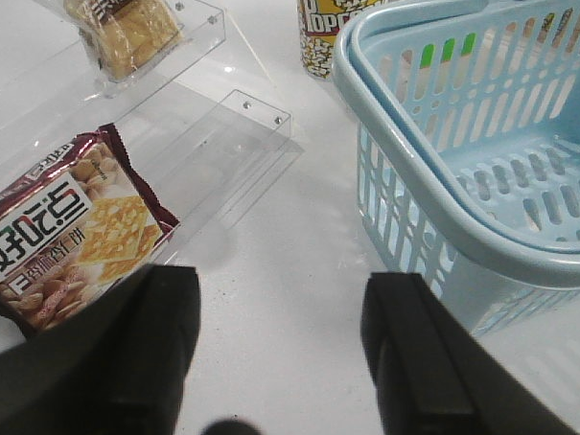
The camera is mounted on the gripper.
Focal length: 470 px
1. How far away from the viewer does the spot at pixel <97, 235> sit? I need it in mm. No need to be exact.
~365 mm
2. I want to know how far the spot at pixel <470, 132> is from the camera. I need it in mm. No need to be exact.
~461 mm
3. Could you tell me how far apart the spot at pixel <47, 386> and the spot at pixel <313, 212> really are? I need it in mm. No need to be exact.
~399 mm
4. From the camera, how far is the spot at pixel <375, 164>? I need it in mm. No need to be exact.
~357 mm
5. Can you tell if the spot at pixel <47, 386> is more than 100 mm away from the camera? Write 1 for yes and 0 for no.
0
6. Is the distance from the camera to the spot at pixel <313, 212> greater than the distance to the spot at pixel <121, 157>? Write 1 for yes and 0 for no.
1
7. How far is the spot at pixel <451, 44> from me, looking through this camera? I need it in mm. No need to be exact.
~372 mm
8. Straight-line distance, the spot at pixel <375, 164> to the spot at pixel <451, 44>? I need it in mm. No need to be exact.
~117 mm
